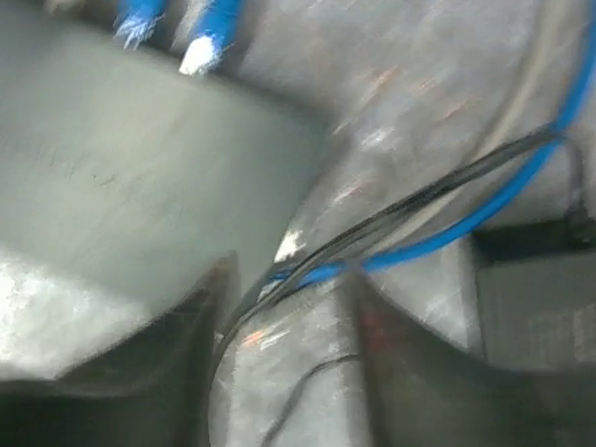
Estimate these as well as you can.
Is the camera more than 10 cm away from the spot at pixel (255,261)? yes
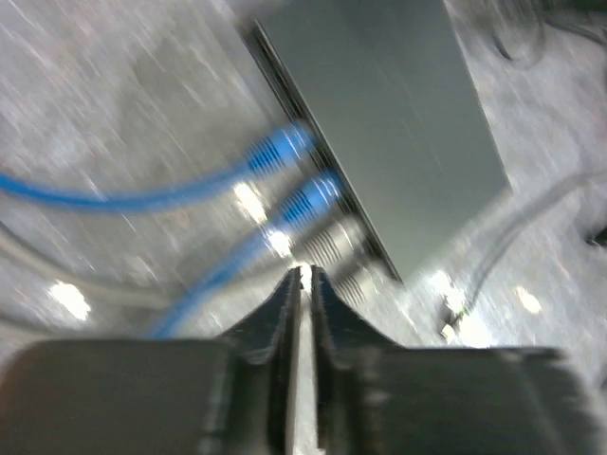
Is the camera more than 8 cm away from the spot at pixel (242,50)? yes
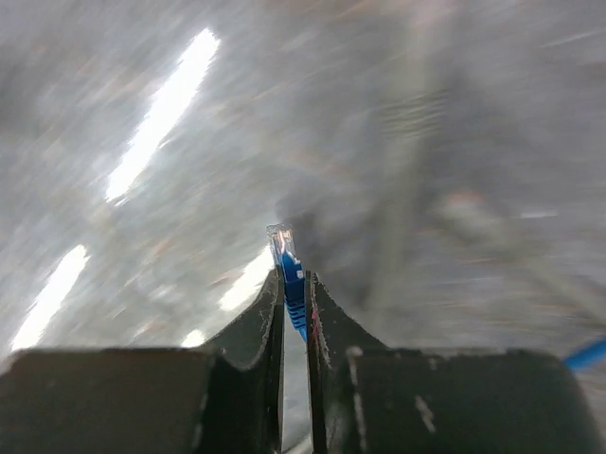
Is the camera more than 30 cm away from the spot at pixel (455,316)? no
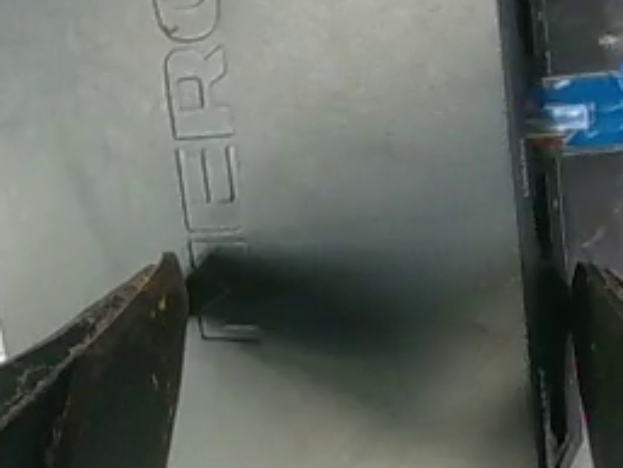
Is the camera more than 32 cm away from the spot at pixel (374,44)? no
